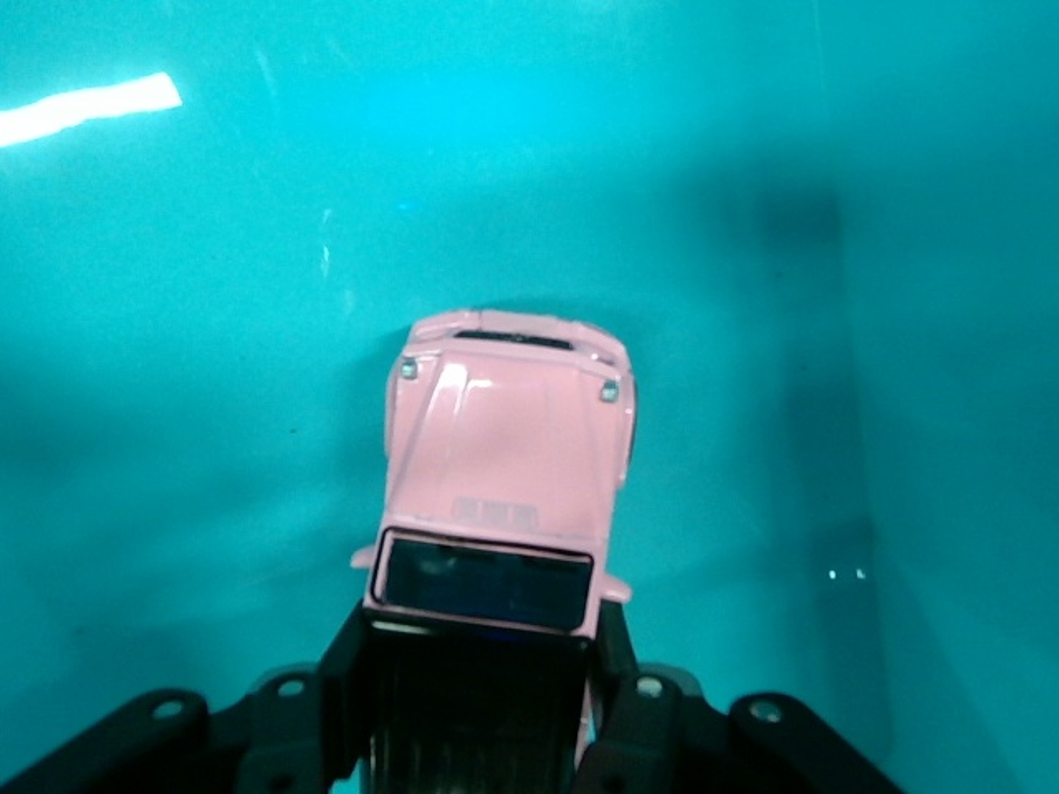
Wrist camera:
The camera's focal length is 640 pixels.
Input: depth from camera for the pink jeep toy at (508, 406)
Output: approx. 13.8 centimeters
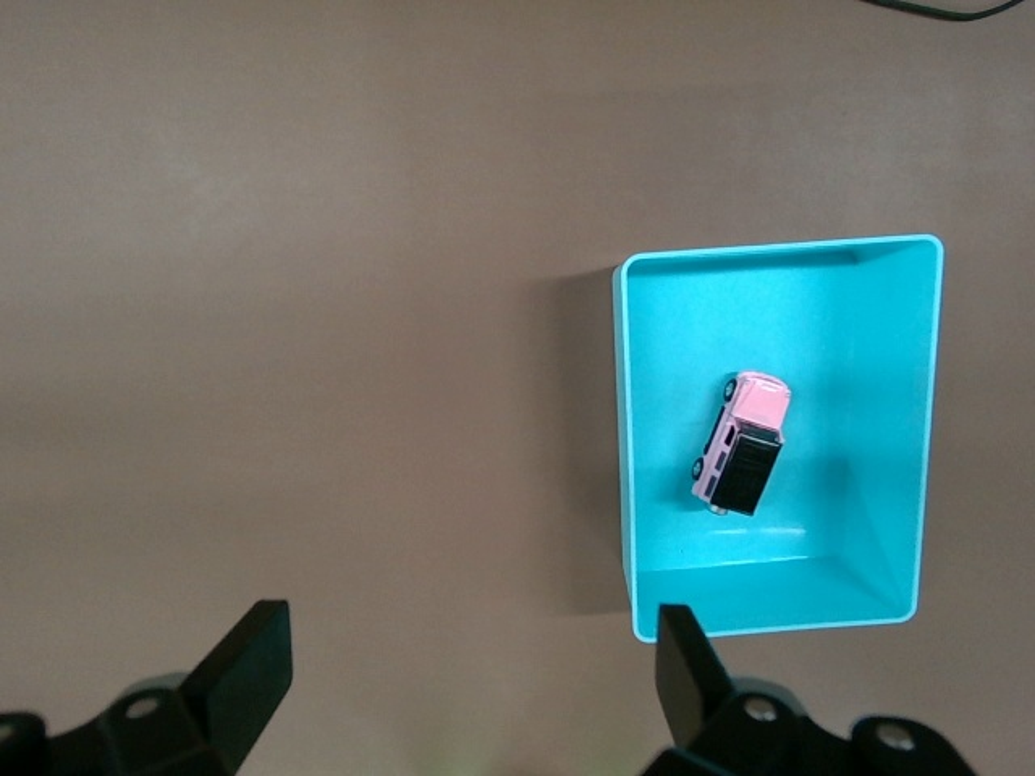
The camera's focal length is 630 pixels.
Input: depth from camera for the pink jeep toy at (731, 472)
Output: approx. 54.5 centimeters
